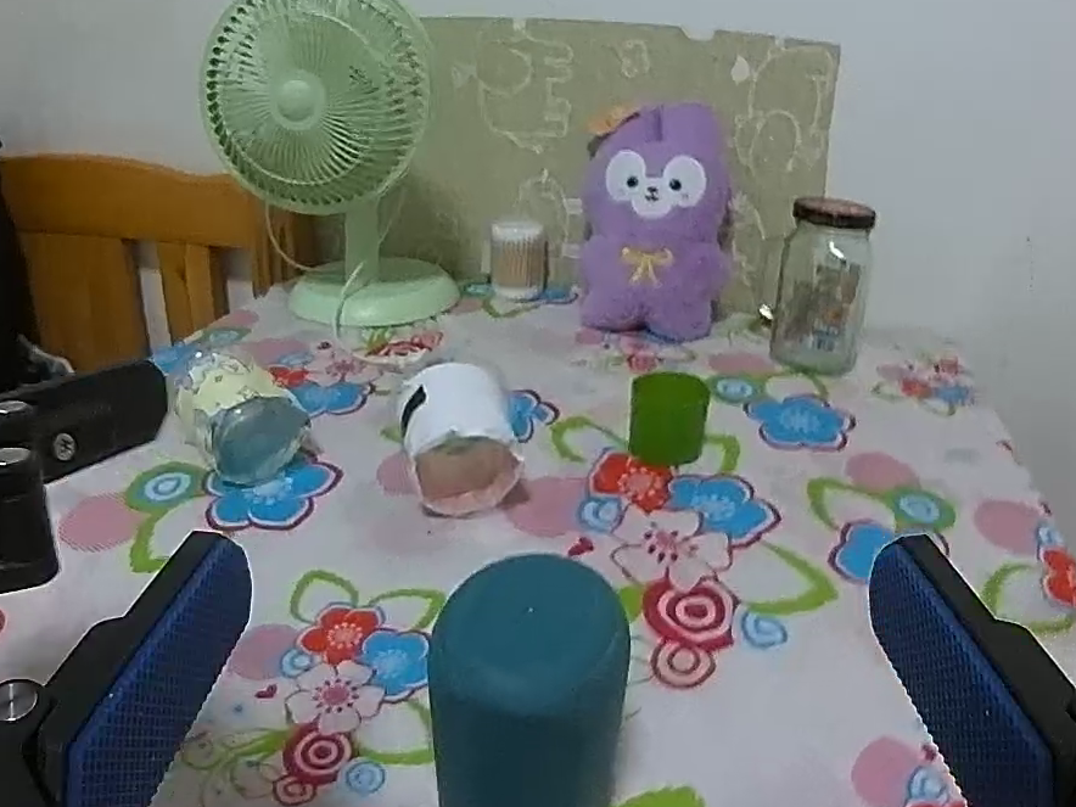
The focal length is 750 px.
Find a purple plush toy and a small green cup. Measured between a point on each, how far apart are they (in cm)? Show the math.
Purple plush toy: pixel (656, 228), depth ≈ 66.2 cm
Small green cup: pixel (668, 419), depth ≈ 46.6 cm
Gap across the image ≈ 14.7 cm
Depth gap = 66.2 − 46.6 = 19.6 cm
Distance = √(gap across the image² + depth gap²) = √(14.7² + 19.6²) = 24.5 cm
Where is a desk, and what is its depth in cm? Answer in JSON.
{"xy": [808, 715], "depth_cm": 27.7}
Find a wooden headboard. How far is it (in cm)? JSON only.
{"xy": [127, 240], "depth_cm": 91.0}
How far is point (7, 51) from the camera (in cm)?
89.3
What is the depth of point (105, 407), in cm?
12.6
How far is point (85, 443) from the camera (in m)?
0.118
